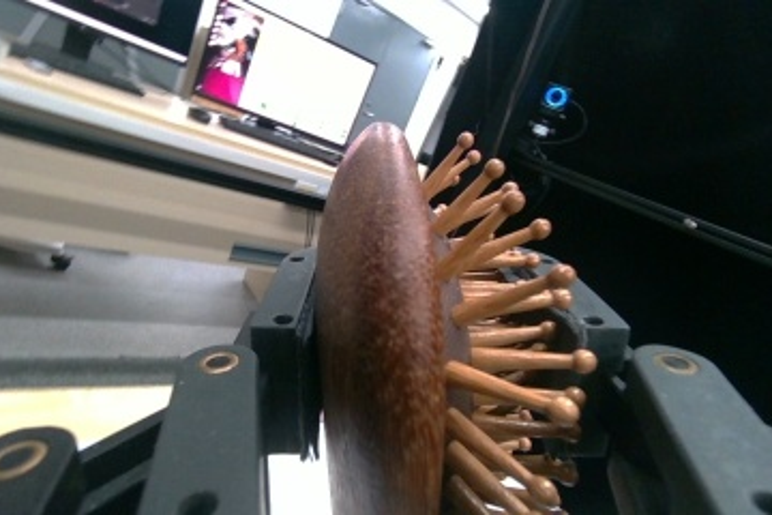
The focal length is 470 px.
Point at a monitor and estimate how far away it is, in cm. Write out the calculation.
Location: (275, 71)
Edge pixels: (206, 43), (358, 108)
Size in pixels = √((358 - 206)² + (108 - 43)²) = 165 px
Actual size ≈ 59.5 cm
Distance from the camera = focal length · actual size / size in pixels = 470 · 59.5 / 165 = 169.5 cm
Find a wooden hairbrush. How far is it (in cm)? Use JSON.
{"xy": [427, 355], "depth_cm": 6.7}
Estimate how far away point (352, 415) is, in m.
0.070
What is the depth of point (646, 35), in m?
1.254
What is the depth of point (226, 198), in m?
1.453
